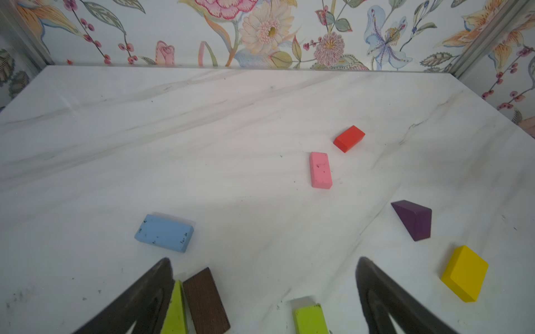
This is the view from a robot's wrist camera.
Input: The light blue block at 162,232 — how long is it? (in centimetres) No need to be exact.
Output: I'd put the light blue block at 162,232 at 6 centimetres.
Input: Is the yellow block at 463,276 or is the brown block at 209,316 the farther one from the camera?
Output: Farther: the yellow block
